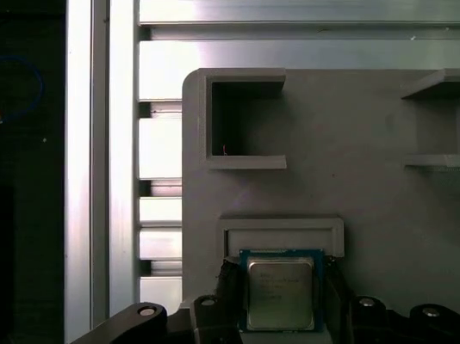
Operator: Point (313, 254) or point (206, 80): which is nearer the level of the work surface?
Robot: point (313, 254)
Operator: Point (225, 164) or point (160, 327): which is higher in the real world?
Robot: point (160, 327)
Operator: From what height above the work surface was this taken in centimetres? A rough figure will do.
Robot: 17
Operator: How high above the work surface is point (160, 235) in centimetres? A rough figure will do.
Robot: 0
